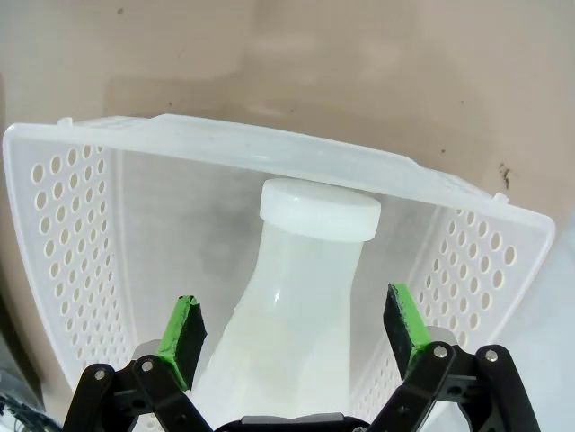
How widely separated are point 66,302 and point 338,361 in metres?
0.14

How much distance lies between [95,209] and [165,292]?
0.08 meters

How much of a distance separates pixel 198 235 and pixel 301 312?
0.275 feet

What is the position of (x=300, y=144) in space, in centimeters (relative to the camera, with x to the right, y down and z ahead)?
(0.3, -2.1, 8.7)

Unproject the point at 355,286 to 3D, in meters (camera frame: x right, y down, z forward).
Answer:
(0.042, 0.040, 0.201)

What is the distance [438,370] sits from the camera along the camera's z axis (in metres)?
0.08

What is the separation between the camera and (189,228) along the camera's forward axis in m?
0.18

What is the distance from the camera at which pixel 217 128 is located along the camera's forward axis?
0.284 ft

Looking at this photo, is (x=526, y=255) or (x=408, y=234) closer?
(x=526, y=255)

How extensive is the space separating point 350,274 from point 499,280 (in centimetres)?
6.8

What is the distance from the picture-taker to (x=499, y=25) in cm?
12.8

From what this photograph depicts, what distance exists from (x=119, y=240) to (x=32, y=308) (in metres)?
0.15

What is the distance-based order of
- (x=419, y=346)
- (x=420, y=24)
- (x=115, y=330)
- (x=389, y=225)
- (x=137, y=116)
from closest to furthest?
1. (x=419, y=346)
2. (x=420, y=24)
3. (x=137, y=116)
4. (x=389, y=225)
5. (x=115, y=330)

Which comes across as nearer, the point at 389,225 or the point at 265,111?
the point at 265,111

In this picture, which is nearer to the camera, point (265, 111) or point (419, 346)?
point (419, 346)

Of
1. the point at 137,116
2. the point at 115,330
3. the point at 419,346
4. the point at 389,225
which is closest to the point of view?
the point at 419,346

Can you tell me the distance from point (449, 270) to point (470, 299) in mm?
26

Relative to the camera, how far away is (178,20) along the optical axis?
13.6 cm

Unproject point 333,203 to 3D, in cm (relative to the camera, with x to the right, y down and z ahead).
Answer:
(1.7, -0.7, 12.1)

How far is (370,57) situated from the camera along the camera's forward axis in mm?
144

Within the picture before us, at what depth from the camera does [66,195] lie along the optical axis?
0.428ft

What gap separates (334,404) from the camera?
0.472 feet

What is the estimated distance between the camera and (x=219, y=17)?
13.6 cm
